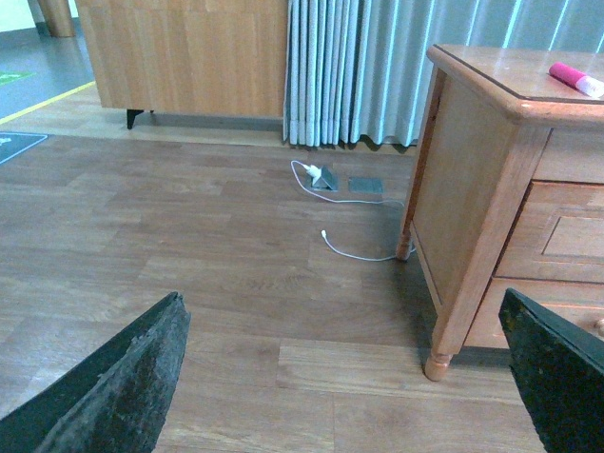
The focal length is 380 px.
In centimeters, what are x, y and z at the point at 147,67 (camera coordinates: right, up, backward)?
(-66.2, 68.5, -163.0)

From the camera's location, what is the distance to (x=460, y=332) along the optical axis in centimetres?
61.4

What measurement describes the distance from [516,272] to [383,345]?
12.96 inches

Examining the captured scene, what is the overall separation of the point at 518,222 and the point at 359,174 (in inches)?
39.43

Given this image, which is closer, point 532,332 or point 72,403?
point 72,403

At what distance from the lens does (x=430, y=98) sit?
2.513ft

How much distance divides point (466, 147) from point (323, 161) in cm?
101.6

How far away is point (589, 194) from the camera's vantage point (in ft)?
1.533

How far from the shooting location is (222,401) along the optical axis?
25.97 inches

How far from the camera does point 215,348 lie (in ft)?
2.487

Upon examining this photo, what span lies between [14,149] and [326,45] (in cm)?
133.0

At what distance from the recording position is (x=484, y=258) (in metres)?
0.522

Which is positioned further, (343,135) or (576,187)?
(343,135)

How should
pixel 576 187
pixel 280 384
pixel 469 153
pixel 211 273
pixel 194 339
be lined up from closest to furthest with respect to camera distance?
pixel 576 187, pixel 469 153, pixel 280 384, pixel 194 339, pixel 211 273

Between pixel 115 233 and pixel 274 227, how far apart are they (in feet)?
1.486

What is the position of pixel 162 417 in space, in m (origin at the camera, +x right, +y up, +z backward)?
(-0.033, -0.045, -0.088)

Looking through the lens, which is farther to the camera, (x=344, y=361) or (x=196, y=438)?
(x=344, y=361)

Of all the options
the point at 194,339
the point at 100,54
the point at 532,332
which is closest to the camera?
the point at 532,332

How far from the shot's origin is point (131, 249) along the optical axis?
40.11 inches

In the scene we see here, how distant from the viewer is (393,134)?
1720 mm

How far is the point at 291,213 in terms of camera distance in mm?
1204

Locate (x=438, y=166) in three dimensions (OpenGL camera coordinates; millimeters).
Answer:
(262, 115, -726)

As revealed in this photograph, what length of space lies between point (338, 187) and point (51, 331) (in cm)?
94.3
